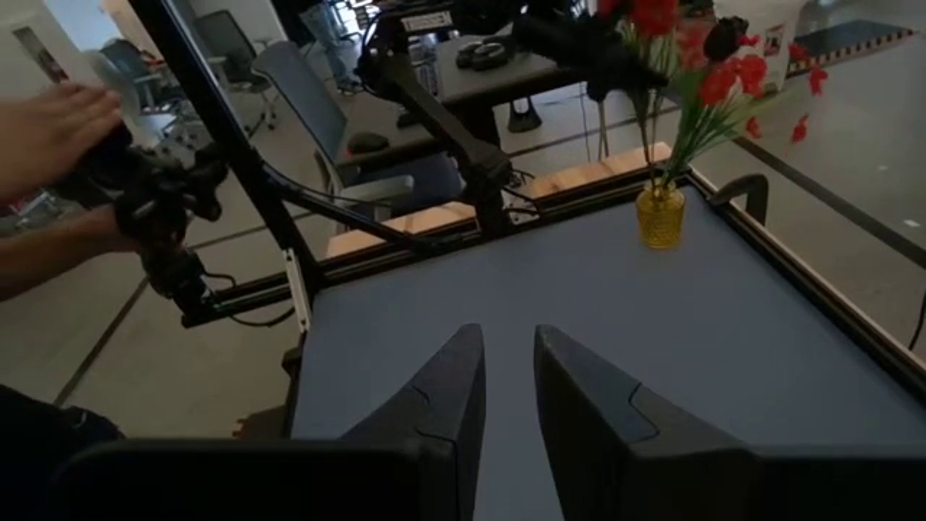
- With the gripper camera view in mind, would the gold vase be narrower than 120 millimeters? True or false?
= True
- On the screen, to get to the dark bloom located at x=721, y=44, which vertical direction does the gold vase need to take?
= up
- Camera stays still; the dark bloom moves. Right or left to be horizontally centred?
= left
